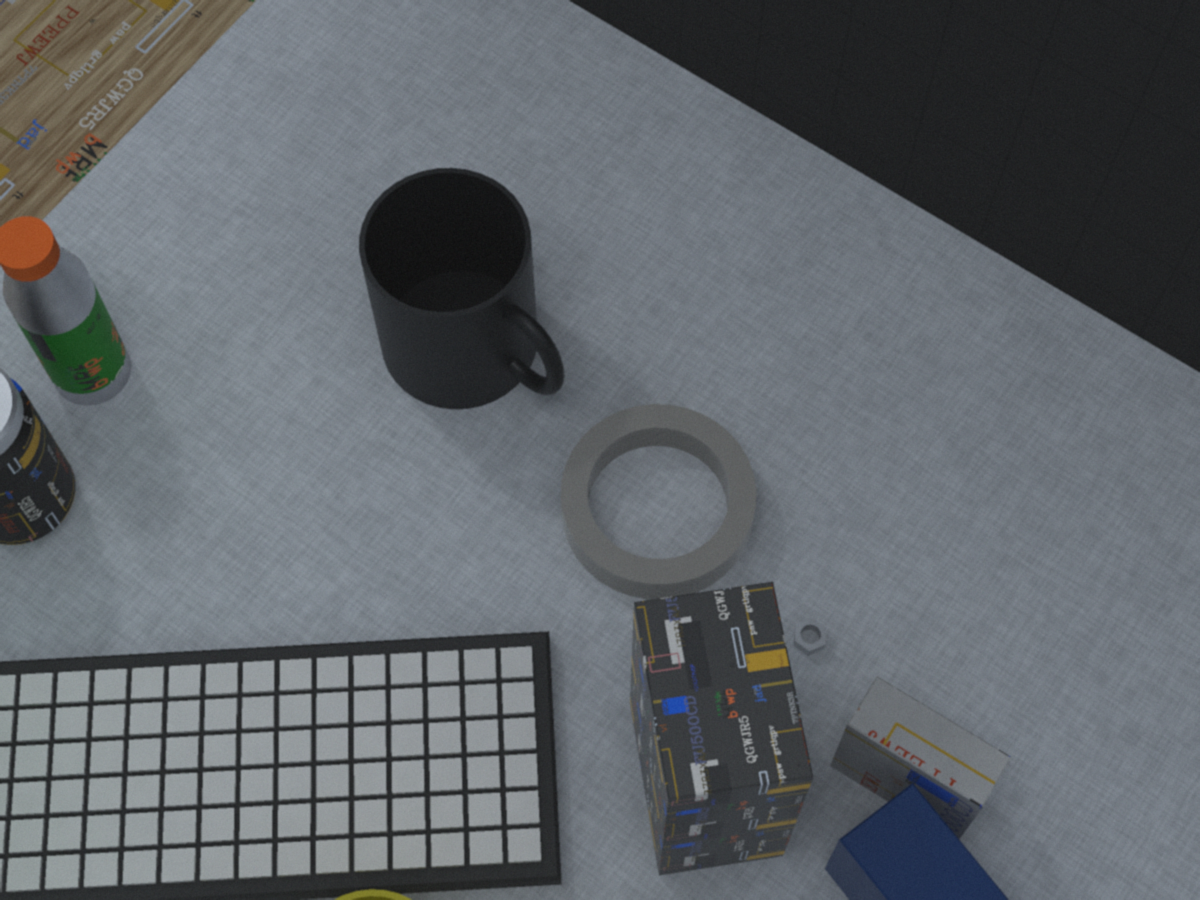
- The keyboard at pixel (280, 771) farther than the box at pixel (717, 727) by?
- I'd say 13.4 cm.
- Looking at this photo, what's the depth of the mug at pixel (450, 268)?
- It's about 109.9 cm away.
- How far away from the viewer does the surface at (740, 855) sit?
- I'd estimate 95.0 cm.
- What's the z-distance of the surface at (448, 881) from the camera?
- The surface at (448, 881) sits about 94.9 cm away.
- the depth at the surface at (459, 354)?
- Around 101.1 cm.
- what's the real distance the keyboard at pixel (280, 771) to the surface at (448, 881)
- ~10.2 cm
